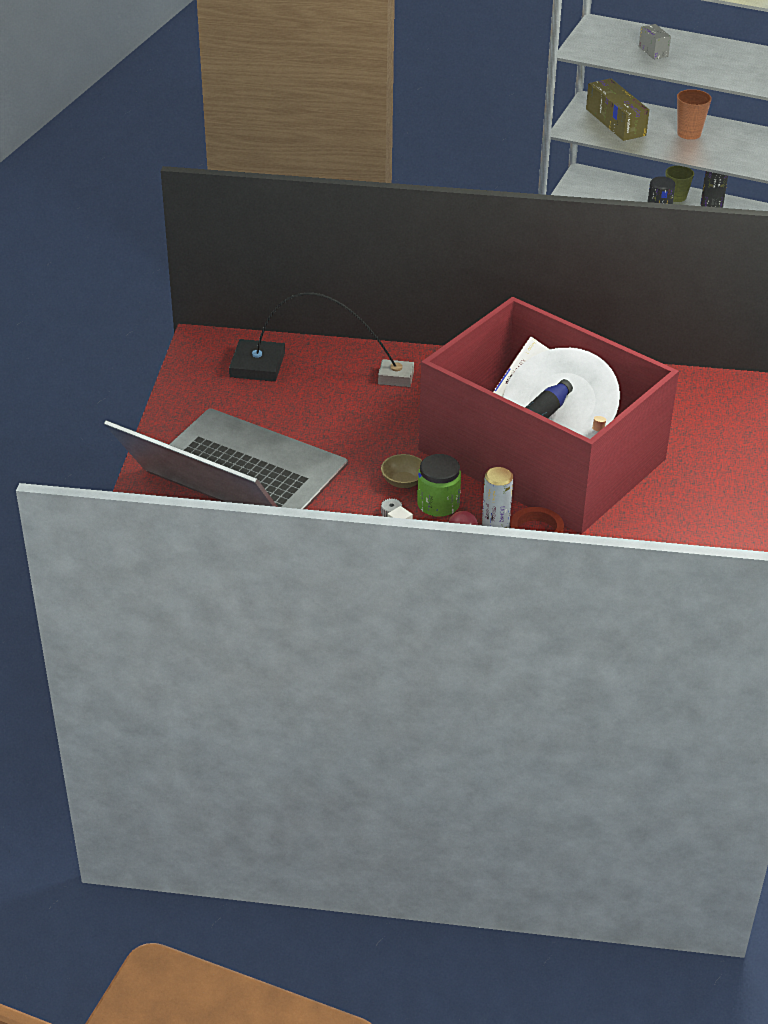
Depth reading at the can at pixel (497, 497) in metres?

Somewhere near 3.20 m.

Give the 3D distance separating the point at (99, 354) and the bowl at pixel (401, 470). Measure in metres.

I'd say 1.69 m.

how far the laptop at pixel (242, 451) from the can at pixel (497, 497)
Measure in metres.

0.56 m

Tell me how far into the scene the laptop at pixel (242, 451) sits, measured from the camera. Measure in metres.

Depth: 3.44 m.

